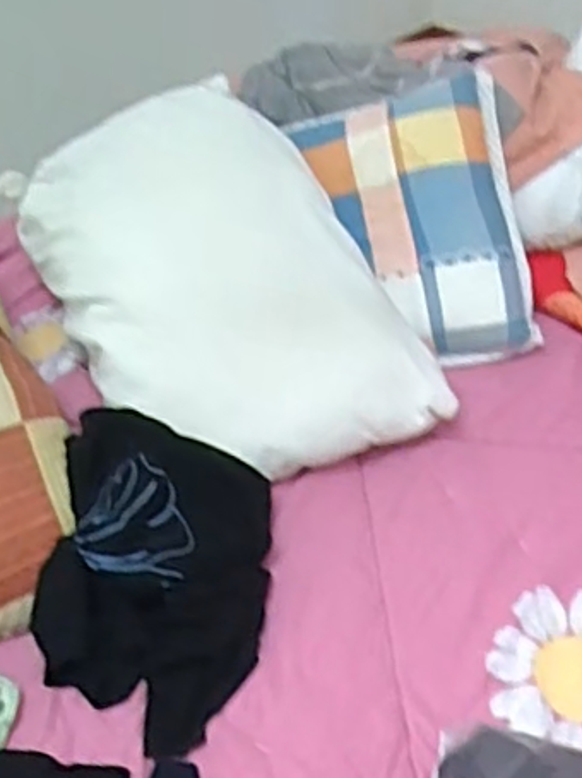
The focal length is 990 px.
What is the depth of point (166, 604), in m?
0.890
